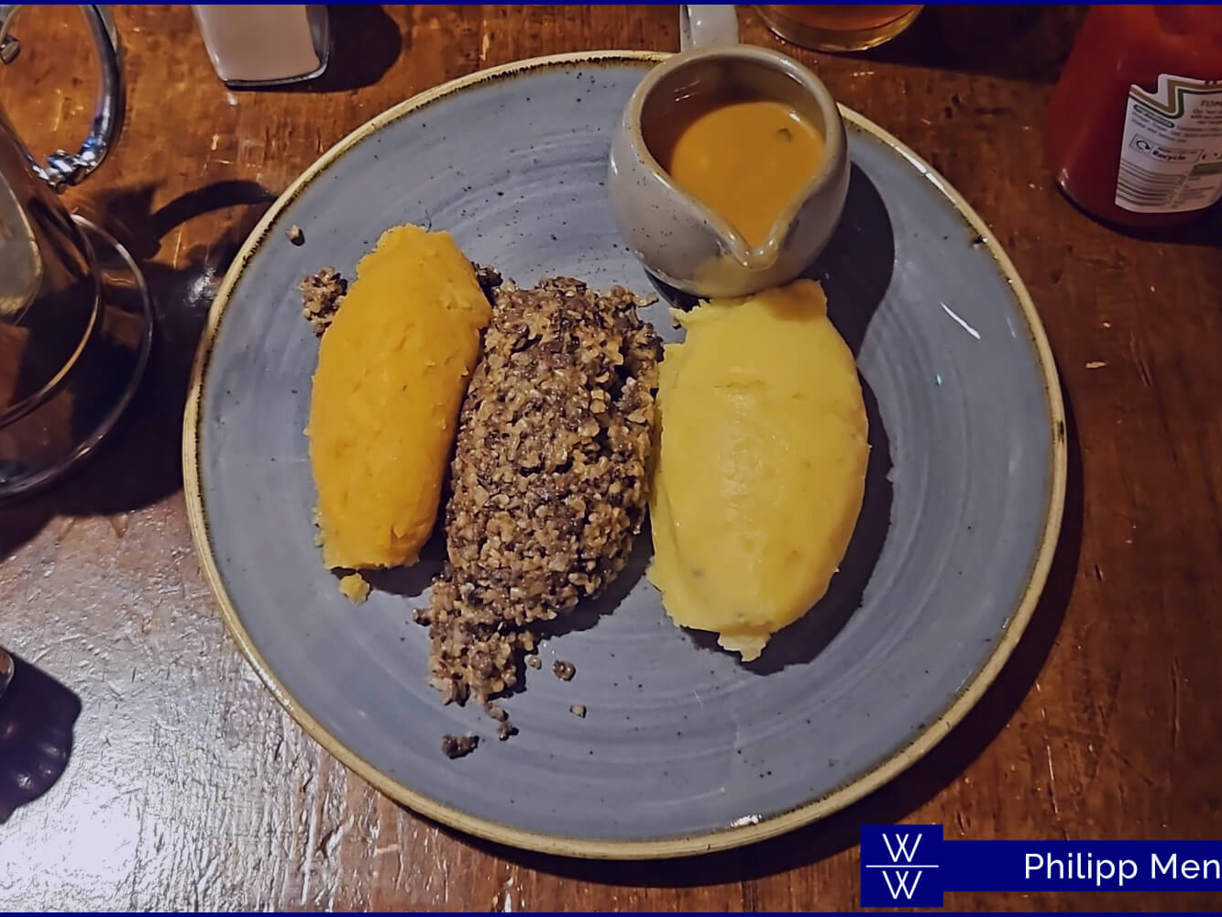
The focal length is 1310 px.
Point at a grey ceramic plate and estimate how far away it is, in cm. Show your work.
Pixel: (632, 660)
Edge pixels: (192, 389), (1035, 587)
Size in pixels = sqrt((1035 - 192)^2 + (587 - 389)^2) = 866 px
True size ≈ 27.4 cm
Depth = focal length * true size / size in pixels = 1310 * 27.4 / 866 = 41.4 cm
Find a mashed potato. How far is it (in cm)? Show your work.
Pixel: (756, 464)
Edge pixels: (742, 658), (778, 288)
Size in pixels = sqrt((778 - 742)^2 + (658 - 288)^2) = 372 px
True size ≈ 11.4 cm
Depth = focal length * true size / size in pixels = 1310 * 11.4 / 372 = 40.1 cm
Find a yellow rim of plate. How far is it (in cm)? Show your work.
Pixel: (593, 844)
Edge pixels: (190, 396), (1018, 631)
Size in pixels = sqrt((1018 - 190)^2 + (631 - 396)^2) = 861 px
True size ≈ 24.9 cm
Depth = focal length * true size / size in pixels = 1310 * 24.9 / 861 = 37.9 cm
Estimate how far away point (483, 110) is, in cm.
47.5
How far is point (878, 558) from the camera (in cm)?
41.3
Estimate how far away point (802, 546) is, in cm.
38.6
